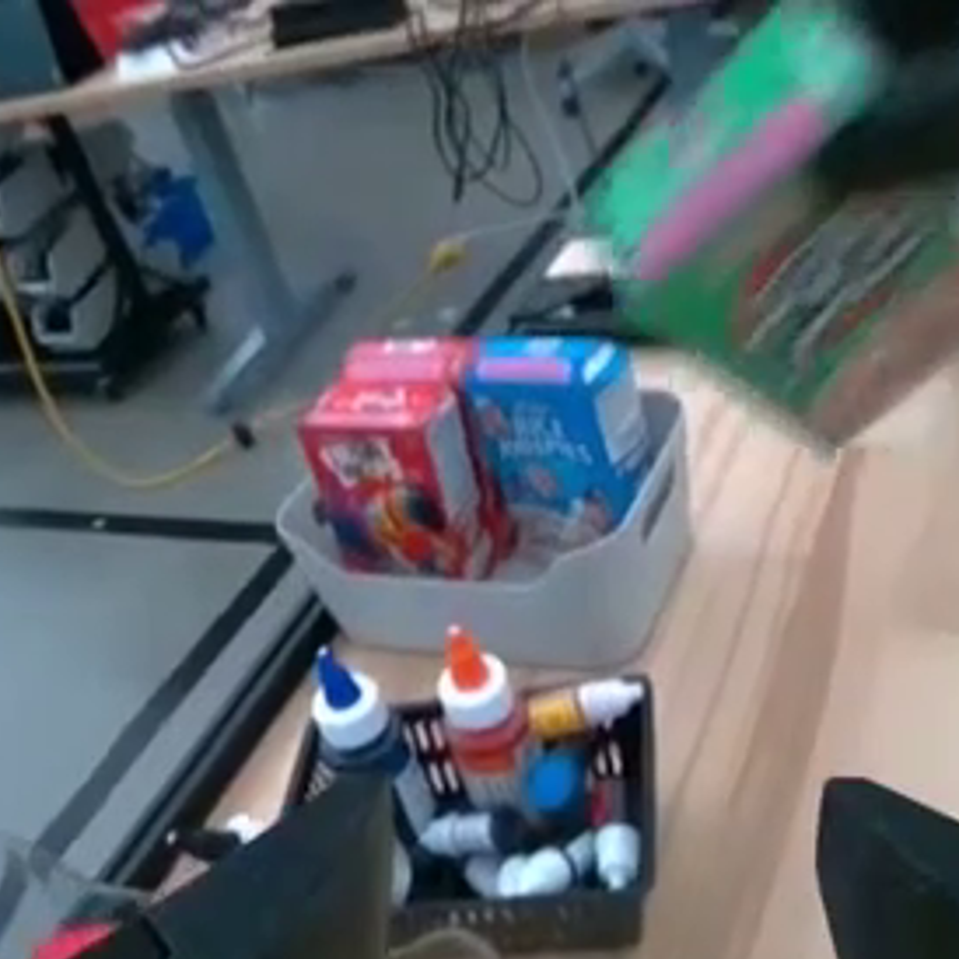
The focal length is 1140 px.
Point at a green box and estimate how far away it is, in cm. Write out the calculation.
Pixel: (817, 285)
Opposite edges: (685, 113), (931, 372)
Span in the image = sqrt((931 - 685)^2 + (372 - 113)^2) = 357 px
True span: about 10.0 cm
Distance = focal length * true span / span in the image = 1140 * 10.0 / 357 = 31.9 cm
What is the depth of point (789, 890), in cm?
44.7
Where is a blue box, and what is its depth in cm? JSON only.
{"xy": [551, 390], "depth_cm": 52.8}
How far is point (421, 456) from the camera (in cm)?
55.6
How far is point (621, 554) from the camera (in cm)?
52.8
